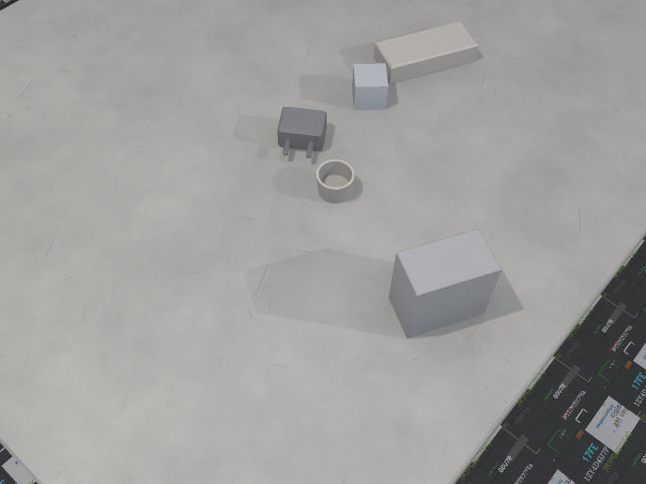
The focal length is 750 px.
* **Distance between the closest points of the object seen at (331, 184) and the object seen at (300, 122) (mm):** 17
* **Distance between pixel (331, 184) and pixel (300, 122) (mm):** 58
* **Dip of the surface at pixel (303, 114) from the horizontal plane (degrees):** 0
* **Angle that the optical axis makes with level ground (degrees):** 56
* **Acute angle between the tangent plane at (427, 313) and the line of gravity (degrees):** 0
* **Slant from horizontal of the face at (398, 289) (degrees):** 90
